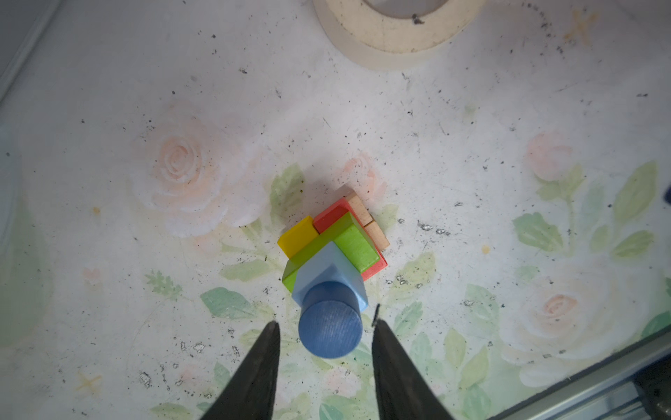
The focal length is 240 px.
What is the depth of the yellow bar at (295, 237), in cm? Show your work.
Real span ~ 3.0 cm
Edges: (282, 250), (312, 224)
Span in the image = sqrt((312 - 282)**2 + (250 - 224)**2) = 40 px
Distance = focal length * real span / span in the image = 240 * 3.0 / 40 = 18.0 cm
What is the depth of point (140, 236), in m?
0.21
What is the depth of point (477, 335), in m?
0.23
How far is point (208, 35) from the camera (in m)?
0.18
